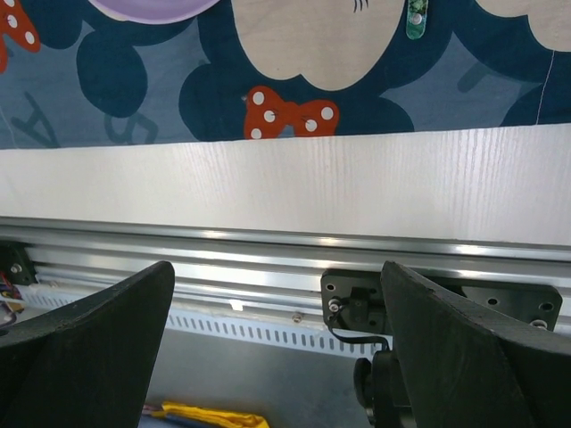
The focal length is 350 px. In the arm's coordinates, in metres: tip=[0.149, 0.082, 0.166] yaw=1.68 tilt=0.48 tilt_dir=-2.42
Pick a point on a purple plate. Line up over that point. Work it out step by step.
Purple plate: at (161, 15)
Where the gripper would land: (335, 155)
Gap right in the image ≈ -0.126 m
Gap up in the image ≈ 0.098 m
Image right, in the arm's axes = (cos(yaw), sin(yaw)) = (cos(1.68), sin(1.68)) = (-0.109, 0.994)
Image up, in the arm's axes = (-sin(yaw), cos(yaw)) = (-0.994, -0.109)
Move = gap right * image right + gap up * image up = -0.126 * (-0.109, 0.994) + 0.098 * (-0.994, -0.109) = (-0.084, -0.136) m
Target = tip + move = (0.149, 0.082) + (-0.084, -0.136) = (0.065, -0.054) m
Length of the move = sqrt((-0.084)^2 + (-0.136)^2) = 0.160 m
Lined up to begin with (within 0.02 m)? 0.160 >= 0.02, so no
